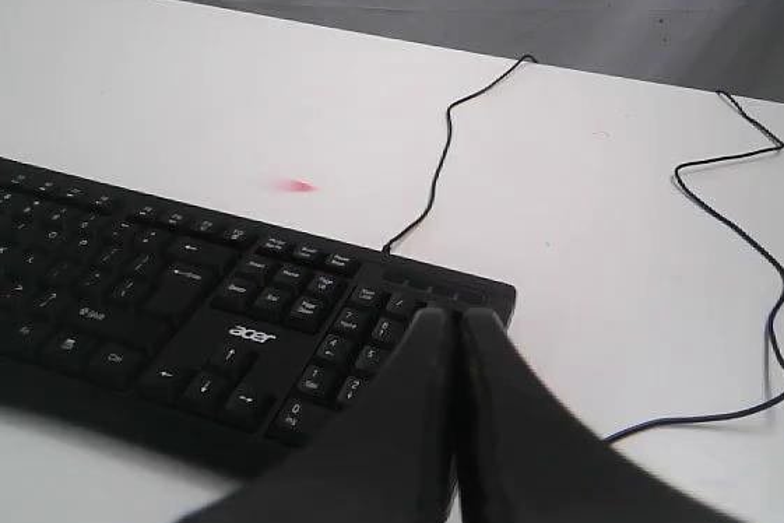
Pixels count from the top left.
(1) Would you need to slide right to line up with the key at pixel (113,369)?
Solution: nope
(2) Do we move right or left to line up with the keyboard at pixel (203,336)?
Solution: left
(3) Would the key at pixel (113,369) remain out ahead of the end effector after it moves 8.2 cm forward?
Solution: yep
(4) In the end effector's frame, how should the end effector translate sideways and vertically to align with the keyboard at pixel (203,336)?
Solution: left: 11 cm / down: 9 cm
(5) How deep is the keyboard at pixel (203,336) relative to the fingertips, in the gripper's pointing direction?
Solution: roughly 18 cm
